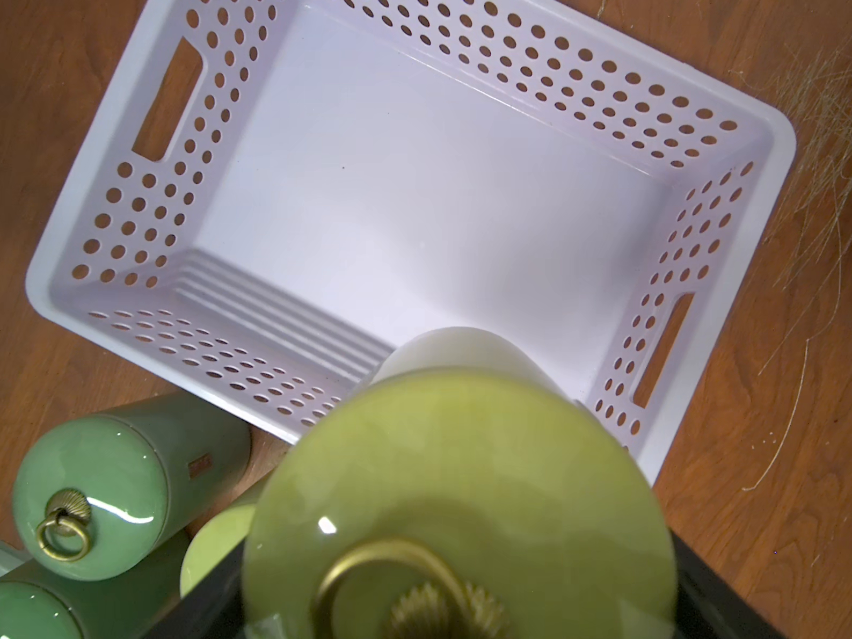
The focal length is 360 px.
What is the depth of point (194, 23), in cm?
21.4
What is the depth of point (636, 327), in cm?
24.2
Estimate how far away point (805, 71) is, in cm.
26.7
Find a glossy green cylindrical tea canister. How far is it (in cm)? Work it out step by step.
Pixel: (130, 468)
Edge pixels: (84, 417), (173, 534)
Size in pixels = √((173 - 84)² + (534 - 417)²) = 147 px
Physical size ≈ 7.3 cm
Depth = focal length · physical size / size in pixels = 360 · 7.3 / 147 = 17.9 cm
